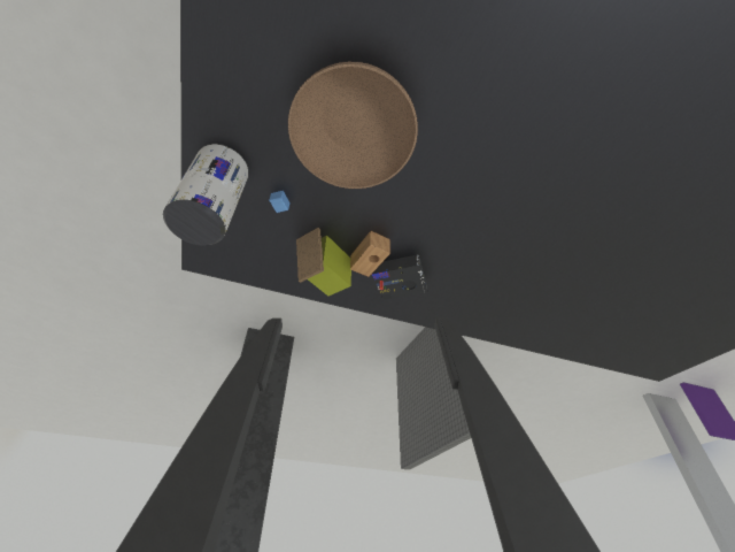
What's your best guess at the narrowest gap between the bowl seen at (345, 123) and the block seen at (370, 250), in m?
0.105
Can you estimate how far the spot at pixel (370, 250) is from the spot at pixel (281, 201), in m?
0.148
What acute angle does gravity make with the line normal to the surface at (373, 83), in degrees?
28
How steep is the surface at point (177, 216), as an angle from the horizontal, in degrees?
0
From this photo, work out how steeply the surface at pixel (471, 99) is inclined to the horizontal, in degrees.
0
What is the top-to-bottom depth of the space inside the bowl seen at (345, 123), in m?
0.034
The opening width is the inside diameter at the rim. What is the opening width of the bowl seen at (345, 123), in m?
0.140
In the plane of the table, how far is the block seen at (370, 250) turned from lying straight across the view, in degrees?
59
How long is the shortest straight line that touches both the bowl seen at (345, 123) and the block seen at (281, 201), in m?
0.074
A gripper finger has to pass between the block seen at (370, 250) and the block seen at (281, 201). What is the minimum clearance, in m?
0.128
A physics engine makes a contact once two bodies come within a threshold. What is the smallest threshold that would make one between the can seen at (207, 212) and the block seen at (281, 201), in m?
0.037
